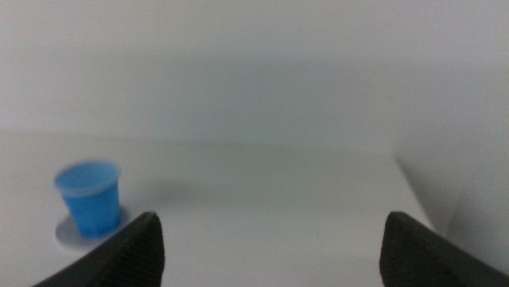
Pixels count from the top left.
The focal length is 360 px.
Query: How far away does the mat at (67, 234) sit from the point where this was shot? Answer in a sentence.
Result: Looking through the camera, the mat is about 0.441 meters away.
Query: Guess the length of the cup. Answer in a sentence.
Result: At its longest, the cup measures roughly 0.092 meters.
